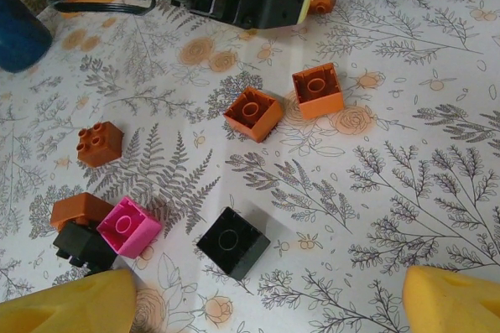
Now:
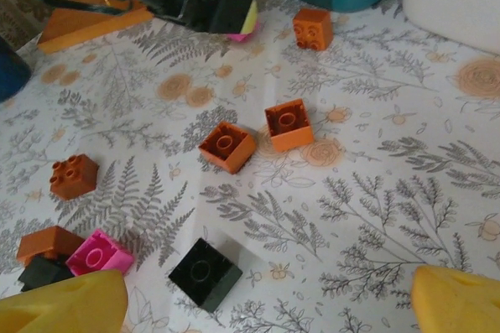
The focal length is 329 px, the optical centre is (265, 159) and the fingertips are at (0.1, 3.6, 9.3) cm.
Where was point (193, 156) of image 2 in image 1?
[218, 123]
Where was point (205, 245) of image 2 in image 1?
[233, 214]
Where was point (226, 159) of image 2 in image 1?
[252, 127]
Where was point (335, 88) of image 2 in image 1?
[368, 51]
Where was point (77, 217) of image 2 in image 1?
[105, 184]
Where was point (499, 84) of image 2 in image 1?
out of view
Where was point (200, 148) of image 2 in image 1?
[225, 115]
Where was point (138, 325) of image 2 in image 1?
[167, 290]
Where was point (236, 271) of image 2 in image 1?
[264, 240]
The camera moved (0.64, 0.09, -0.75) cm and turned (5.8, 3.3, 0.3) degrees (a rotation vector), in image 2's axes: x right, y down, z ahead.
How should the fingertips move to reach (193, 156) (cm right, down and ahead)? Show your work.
Match in image 1: (218, 123)
Lens distortion: small
Corrected for the turn = (218, 123) rotated by (-5.8, -3.3, -0.3) degrees = (199, 157)
Disparity in x = 199 - 193 = 6 px, too small to triangulate
Estimated depth ~ 29.0 cm
Right of the camera = (x - centre x) * depth / focal length = (193 - 265) * 29.0 / 329 = -6.3 cm
Down from the camera = (y - centre y) * depth / focal length = (156 - 159) * 29.0 / 329 = -0.3 cm
Offset = (right, down, depth) - fingertips = (-6.3, -0.3, 29.0) - (0.1, 3.6, 9.3) = (-6.4, -3.9, 19.7) cm
Would closing now pinch that exact spot? no
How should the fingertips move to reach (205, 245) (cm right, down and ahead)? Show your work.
Match in image 1: (233, 214)
Lens distortion: small
Corrected for the turn = (233, 214) rotated by (-5.8, -3.3, -0.3) degrees = (213, 250)
Disparity in x = 213 - 205 = 8 px, too small to triangulate
Estimated depth ~ 21.2 cm
Right of the camera = (x - centre x) * depth / focal length = (205 - 265) * 21.2 / 329 = -3.9 cm
Down from the camera = (y - centre y) * depth / focal length = (245 - 159) * 21.2 / 329 = 5.5 cm
Offset = (right, down, depth) - fingertips = (-3.9, 5.5, 21.2) - (0.1, 3.6, 9.3) = (-4.0, 1.9, 11.9) cm
Would closing now pinch that exact spot? no
